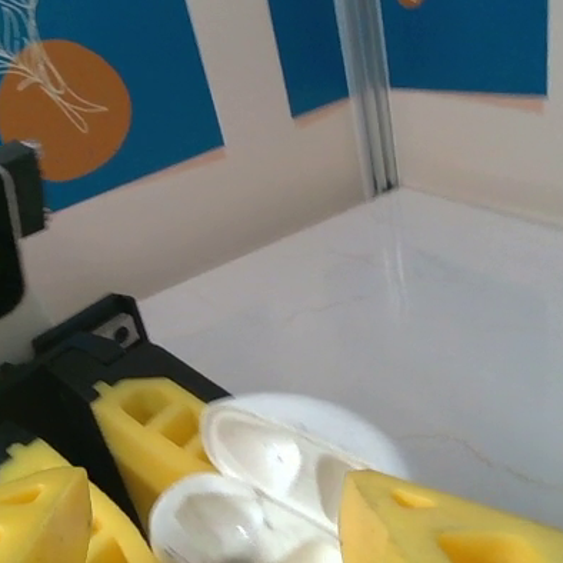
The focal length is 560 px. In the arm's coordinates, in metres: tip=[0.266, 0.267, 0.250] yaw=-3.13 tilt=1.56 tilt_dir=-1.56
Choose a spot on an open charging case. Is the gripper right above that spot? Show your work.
Open charging case: at (253, 516)
Spot straight below the gripper: (233, 545)
Gap right in the image ~ 0.004 m
Gap up in the image ~ 0.005 m
Image right, in the arm's axes = (cos(yaw), sin(yaw)) = (cos(-3.13), sin(-3.13)) = (-1.000, -0.012)
Image up, in the arm's axes = (-sin(yaw), cos(yaw)) = (0.012, -1.000)
Move = gap right * image right + gap up * image up = 0.004 * (-1.000, -0.012) + 0.005 * (0.012, -1.000) = (-0.004, -0.005) m
Target = tip + move = (0.266, 0.267) + (-0.004, -0.005) = (0.262, 0.262) m
Length of the move = sqrt((-0.004)**2 + (-0.005)**2) = 0.006 m
Lined up (within 0.02 m)? 0.006 < 0.02, so yes
